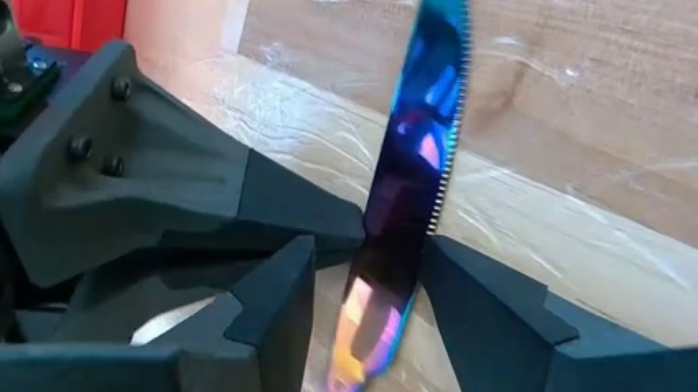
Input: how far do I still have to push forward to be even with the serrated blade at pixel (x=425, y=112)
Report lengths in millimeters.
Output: Roughly 17 millimeters.
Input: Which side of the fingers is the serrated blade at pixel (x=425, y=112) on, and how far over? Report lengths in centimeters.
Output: Roughly 1.2 centimeters right.
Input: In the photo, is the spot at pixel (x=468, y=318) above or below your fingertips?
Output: The spot at pixel (x=468, y=318) appears below the fingertips in the photo.
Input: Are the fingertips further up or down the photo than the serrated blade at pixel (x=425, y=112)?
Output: The fingertips are further down in the photo.
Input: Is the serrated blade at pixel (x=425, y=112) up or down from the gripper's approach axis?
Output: Shift up.
